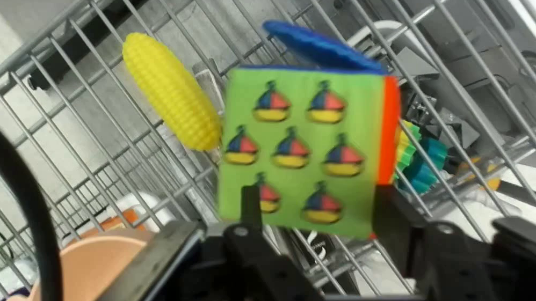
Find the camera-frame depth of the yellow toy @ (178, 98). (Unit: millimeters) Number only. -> 257
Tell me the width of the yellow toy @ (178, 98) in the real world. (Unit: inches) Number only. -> 1.3
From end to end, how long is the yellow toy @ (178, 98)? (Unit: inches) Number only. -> 3.6
